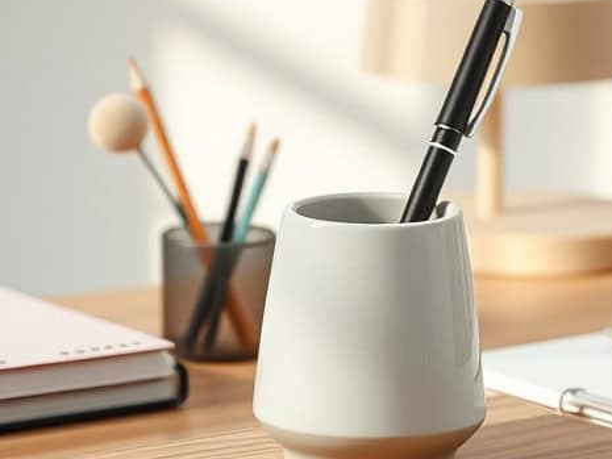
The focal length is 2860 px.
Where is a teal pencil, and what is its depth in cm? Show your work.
Pixel: (237, 240)
Edges: (205, 347), (273, 140)
Size in pixels = sqrt((273 - 205)^2 + (347 - 140)^2) = 218 px
Physical size ≈ 11.3 cm
Depth = focal length * physical size / size in pixels = 2860 * 11.3 / 218 = 148.2 cm
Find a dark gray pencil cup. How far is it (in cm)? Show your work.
Pixel: (215, 293)
Edges: (207, 359), (219, 225)
Size in pixels = sqrt((219 - 207)^2 + (359 - 225)^2) = 135 px
Physical size ≈ 6.9 cm
Depth = focal length * physical size / size in pixels = 2860 * 6.9 / 135 = 146.2 cm
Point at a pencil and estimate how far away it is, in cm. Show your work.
Pixel: (182, 186)
Edges: (130, 57), (248, 345)
Size in pixels = sqrt((248 - 130)^2 + (345 - 57)^2) = 311 px
Physical size ≈ 16.0 cm
Depth = focal length * physical size / size in pixels = 2860 * 16.0 / 311 = 147.1 cm
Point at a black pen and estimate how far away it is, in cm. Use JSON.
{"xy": [466, 100], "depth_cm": 116.0}
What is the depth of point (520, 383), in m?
1.32
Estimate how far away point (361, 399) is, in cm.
113.3
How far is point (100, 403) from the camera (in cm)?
131.8
